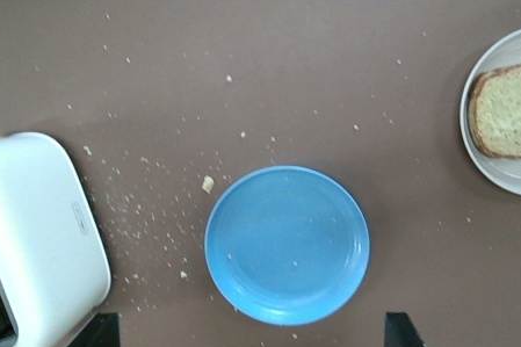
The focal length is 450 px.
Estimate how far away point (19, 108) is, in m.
0.551
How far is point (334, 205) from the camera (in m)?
0.543
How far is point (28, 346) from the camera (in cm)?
41.4
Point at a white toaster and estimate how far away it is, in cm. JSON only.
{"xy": [1, 208], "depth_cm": 40.8}
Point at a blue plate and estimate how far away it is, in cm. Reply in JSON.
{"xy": [287, 233], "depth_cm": 55.6}
